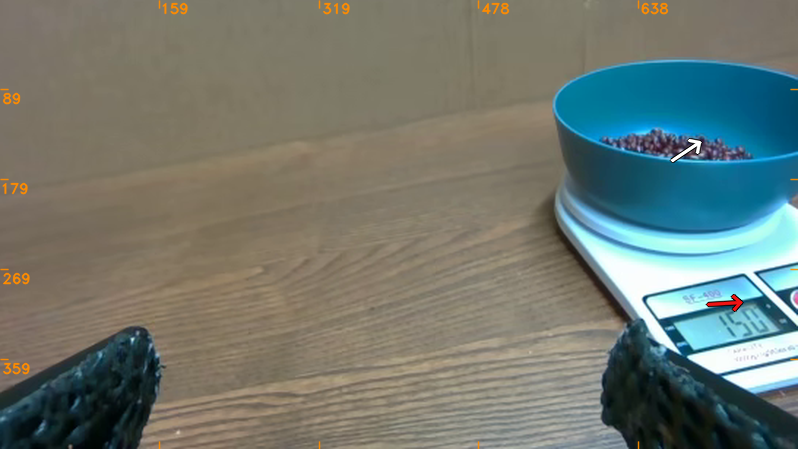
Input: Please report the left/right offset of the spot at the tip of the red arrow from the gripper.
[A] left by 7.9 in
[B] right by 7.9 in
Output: B
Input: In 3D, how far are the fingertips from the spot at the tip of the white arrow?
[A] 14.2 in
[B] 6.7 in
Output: A
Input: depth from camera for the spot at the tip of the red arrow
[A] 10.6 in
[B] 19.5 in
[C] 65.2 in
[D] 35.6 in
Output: A
